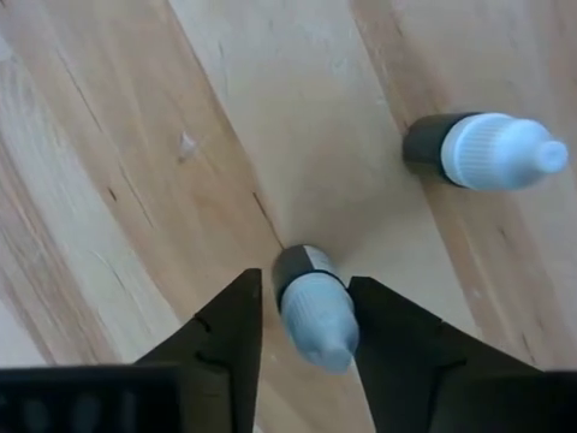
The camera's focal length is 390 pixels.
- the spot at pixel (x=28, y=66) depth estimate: 10.1 centimeters
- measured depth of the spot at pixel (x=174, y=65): 10.6 centimeters
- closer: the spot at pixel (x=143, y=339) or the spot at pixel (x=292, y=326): the spot at pixel (x=292, y=326)
